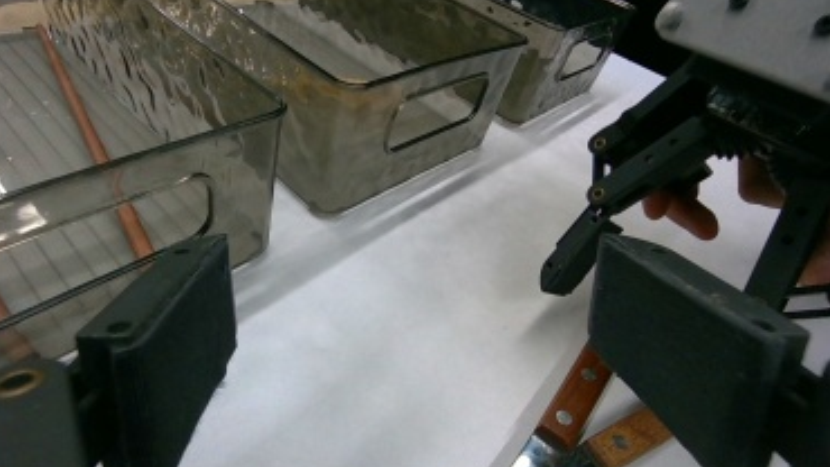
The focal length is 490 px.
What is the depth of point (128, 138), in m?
0.263
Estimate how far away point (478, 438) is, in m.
0.182
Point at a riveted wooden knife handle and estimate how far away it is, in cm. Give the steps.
Location: (564, 420)
Endpoints: (558, 389), (592, 406)
Apparent size = √((592 - 558)² + (406 - 389)²) = 38 px
Physical size ≈ 1.4 cm
Distance from the camera = focal length × physical size / apparent size = 490 × 1.4 / 38 = 18.1 cm
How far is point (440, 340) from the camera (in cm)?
21.2
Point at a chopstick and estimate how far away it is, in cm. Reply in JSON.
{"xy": [93, 135], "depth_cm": 25.2}
